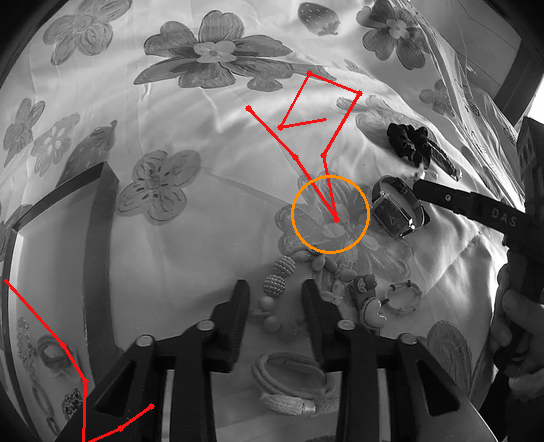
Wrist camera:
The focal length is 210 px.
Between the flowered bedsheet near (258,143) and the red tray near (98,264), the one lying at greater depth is the flowered bedsheet.
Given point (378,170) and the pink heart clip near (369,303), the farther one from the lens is point (378,170).
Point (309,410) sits 0.07 metres from the camera.
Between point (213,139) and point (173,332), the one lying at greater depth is point (213,139).
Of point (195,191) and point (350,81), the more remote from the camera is point (350,81).
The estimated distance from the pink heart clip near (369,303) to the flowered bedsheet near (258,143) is 0.15 metres.
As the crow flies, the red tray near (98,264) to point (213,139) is 0.14 metres.
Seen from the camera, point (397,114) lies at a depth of 0.24 metres.
